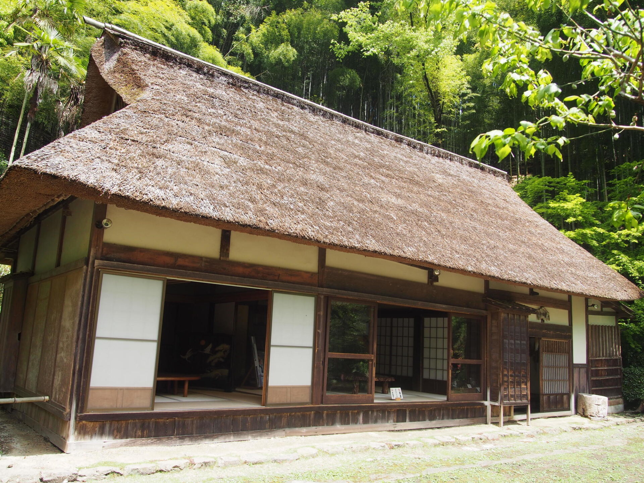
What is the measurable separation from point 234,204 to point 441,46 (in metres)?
15.3

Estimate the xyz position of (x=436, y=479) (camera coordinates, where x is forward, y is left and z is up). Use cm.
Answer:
(445, -104, -217)

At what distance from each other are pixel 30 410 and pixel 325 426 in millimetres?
3374

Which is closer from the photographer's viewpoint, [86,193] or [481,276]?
[86,193]

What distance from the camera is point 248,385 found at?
25.7ft

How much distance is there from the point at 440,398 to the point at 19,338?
626 cm

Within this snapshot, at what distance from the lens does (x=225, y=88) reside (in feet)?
23.8

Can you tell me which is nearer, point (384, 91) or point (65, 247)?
point (65, 247)

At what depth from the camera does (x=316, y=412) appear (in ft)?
19.2

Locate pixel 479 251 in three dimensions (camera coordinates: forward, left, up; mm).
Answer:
(6816, -2200, -138)

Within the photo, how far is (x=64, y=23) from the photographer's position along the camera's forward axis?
12.4 m

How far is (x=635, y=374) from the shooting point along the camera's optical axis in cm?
1066

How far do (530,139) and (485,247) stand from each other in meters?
4.38

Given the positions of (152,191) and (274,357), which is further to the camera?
(274,357)

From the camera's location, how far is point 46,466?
383 centimetres

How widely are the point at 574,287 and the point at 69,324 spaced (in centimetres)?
709

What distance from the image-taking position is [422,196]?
770 cm

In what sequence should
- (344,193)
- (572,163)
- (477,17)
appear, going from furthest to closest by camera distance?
(572,163), (344,193), (477,17)

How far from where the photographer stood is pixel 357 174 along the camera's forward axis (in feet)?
23.3

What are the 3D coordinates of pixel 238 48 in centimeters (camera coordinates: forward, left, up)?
(1931, 331, 763)

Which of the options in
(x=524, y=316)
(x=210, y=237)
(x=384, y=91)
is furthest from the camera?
(x=384, y=91)

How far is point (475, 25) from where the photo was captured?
343cm

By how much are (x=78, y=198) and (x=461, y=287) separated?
545cm
